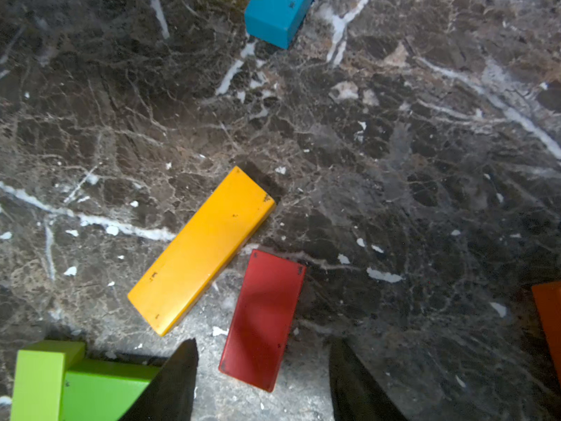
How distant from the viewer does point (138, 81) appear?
0.501 feet

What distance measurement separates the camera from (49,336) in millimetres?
132

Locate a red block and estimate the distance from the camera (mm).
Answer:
[262, 320], 117 mm

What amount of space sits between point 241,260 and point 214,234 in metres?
0.02

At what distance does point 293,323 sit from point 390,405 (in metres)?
0.07

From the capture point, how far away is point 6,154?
14.8 centimetres

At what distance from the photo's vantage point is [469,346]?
5.08 inches

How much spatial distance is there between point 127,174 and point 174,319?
9.1cm

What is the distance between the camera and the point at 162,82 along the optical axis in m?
0.15

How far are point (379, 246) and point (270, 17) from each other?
13.7cm

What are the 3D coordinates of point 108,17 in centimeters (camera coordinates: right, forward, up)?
(-12.2, 16.0, 12.8)

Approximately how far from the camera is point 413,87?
0.15 m

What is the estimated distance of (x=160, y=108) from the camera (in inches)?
5.90

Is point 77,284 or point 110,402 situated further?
point 77,284

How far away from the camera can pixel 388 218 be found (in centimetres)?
13.8

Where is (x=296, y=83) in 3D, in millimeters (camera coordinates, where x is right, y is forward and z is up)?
(9, 150, 73)

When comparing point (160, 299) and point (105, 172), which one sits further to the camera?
point (105, 172)
